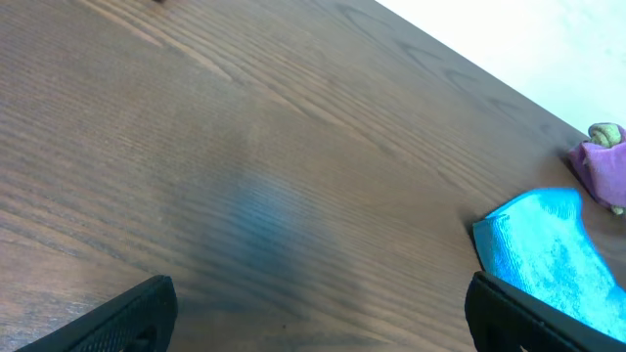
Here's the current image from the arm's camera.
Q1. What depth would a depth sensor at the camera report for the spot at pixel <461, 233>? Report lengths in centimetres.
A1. 32.6 cm.

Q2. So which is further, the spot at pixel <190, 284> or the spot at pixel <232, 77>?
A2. The spot at pixel <232, 77>.

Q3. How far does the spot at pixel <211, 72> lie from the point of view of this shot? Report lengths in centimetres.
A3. 28.2 cm.

